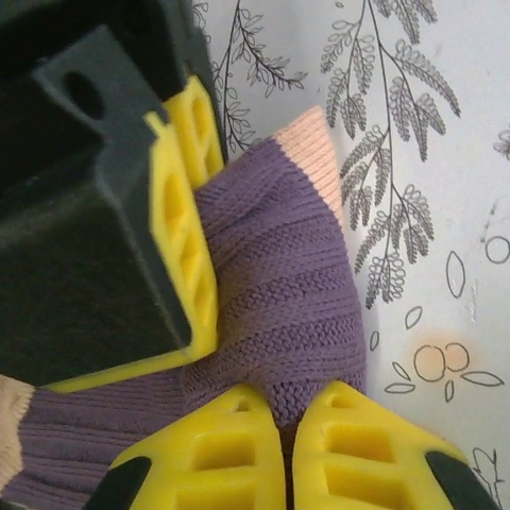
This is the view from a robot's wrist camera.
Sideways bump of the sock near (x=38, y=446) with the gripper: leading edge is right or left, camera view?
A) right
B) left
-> B)
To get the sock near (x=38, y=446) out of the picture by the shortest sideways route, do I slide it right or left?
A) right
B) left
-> B)
